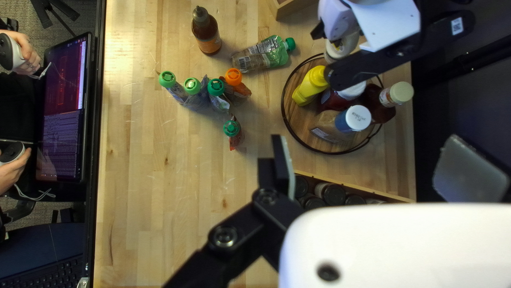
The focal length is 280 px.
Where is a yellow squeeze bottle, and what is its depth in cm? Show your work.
Position in the image: (313, 85)
Edge pixels: (304, 77), (317, 93)
Span in the image = √((317 - 304)² + (93 - 77)²) = 21 px
Actual span ≈ 4.1 cm
Depth = focal length · actual span / span in the image = 280 · 4.1 / 21 = 54.7 cm
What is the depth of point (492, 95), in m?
0.663
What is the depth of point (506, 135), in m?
0.625
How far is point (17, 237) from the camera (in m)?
0.854
